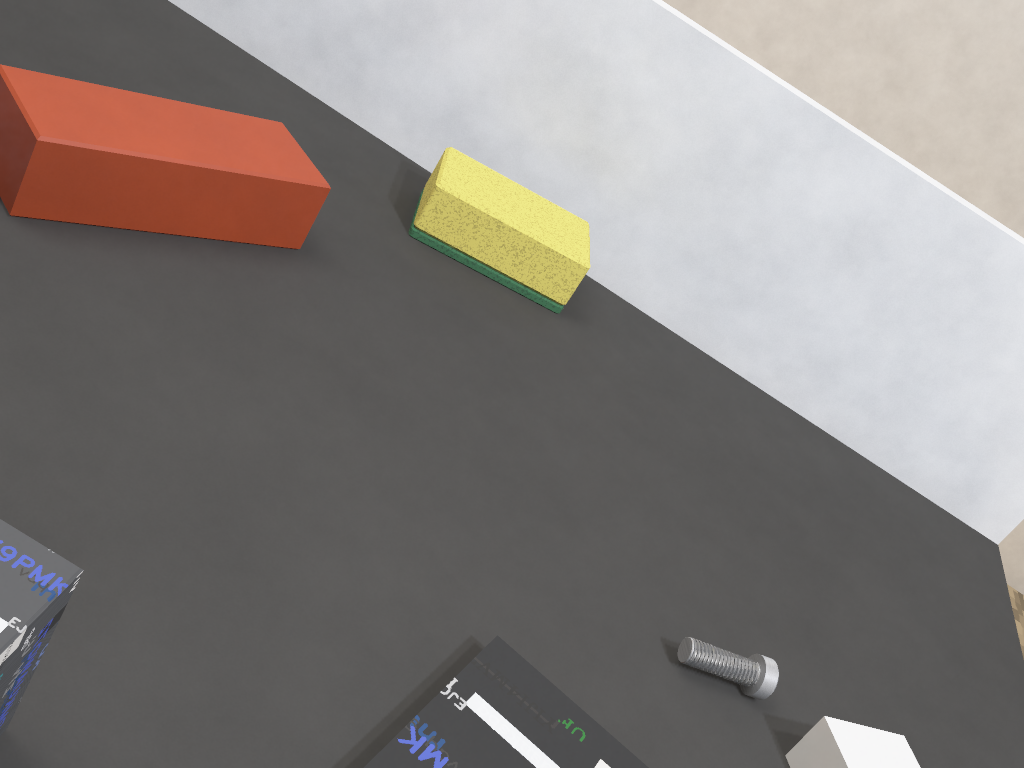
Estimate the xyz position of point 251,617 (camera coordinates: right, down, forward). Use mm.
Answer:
(-90, 80, 411)

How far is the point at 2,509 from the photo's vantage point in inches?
15.44

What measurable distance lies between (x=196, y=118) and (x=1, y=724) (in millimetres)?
350

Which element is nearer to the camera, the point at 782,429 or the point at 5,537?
the point at 5,537

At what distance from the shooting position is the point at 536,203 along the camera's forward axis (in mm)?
751

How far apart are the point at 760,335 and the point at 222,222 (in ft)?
1.294

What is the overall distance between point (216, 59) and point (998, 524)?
24.22 inches

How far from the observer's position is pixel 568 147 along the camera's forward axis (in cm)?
80.5

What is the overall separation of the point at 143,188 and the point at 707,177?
15.21 inches

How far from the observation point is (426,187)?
74.6 cm

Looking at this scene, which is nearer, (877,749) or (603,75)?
(877,749)

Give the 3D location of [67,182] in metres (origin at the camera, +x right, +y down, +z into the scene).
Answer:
(-0.195, -0.088, 0.523)

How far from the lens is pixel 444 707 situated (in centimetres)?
40.7

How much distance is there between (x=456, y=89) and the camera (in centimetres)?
80.8

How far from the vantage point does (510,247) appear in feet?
2.335

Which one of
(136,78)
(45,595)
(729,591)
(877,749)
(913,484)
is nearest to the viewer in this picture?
(45,595)

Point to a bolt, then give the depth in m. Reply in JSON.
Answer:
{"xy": [732, 667], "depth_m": 0.513}

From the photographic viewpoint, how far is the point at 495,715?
41.7cm
